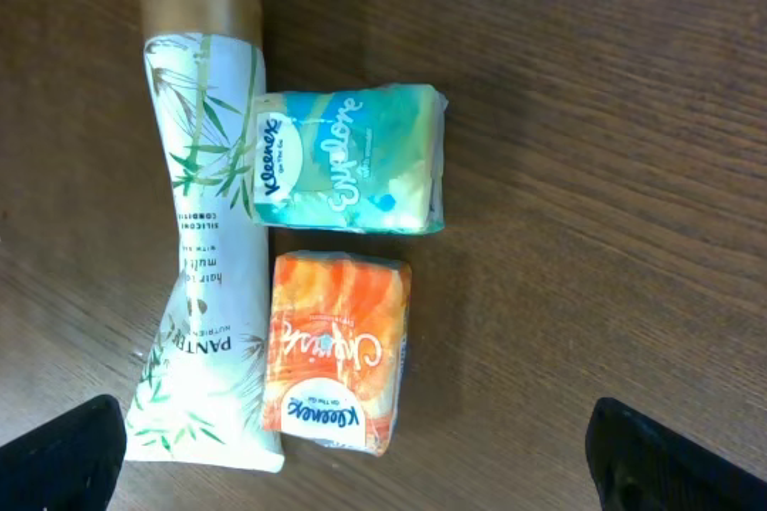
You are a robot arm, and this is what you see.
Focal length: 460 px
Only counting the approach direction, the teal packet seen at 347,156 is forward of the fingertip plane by 4 in.
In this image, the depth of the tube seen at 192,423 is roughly 8 in.
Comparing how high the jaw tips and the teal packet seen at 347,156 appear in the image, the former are lower.
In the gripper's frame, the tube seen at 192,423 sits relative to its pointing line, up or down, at 3 in down.
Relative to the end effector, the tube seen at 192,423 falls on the left.
